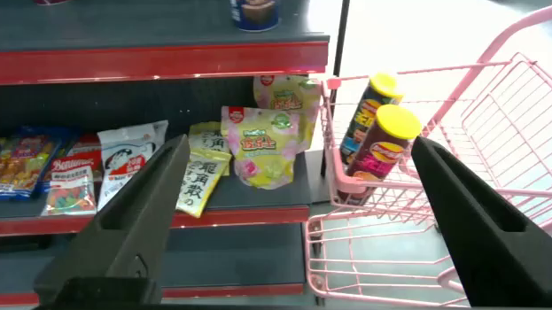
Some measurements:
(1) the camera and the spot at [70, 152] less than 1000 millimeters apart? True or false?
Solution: True.
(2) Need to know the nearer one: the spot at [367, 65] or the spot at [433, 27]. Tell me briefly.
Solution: The spot at [367, 65] is the nearer one.
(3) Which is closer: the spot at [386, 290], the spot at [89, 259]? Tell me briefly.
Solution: The spot at [89, 259] is nearer.
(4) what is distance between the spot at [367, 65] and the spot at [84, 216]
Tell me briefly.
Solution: 1996 millimeters or so.
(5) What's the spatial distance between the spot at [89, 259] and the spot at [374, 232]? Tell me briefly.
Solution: They're about 1266 millimeters apart.
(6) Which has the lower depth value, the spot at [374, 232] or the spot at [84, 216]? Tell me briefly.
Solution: The spot at [84, 216] is closer.
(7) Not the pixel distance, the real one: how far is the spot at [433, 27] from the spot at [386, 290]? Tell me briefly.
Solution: Around 2348 millimeters, point to point.
